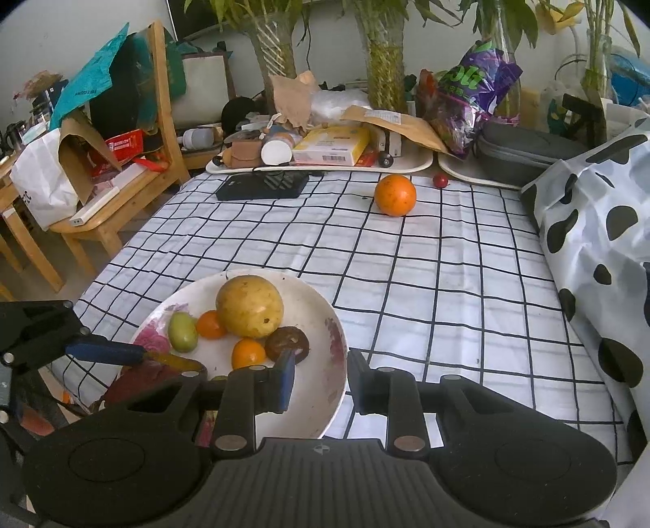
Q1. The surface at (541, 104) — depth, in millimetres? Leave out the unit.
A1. 409

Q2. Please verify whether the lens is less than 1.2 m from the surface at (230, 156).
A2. yes

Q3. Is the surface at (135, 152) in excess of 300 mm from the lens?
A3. yes

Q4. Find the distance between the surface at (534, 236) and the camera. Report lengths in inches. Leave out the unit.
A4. 12.2

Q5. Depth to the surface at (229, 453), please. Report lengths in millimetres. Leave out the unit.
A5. 54

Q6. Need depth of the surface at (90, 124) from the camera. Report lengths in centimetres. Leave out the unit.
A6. 75.0

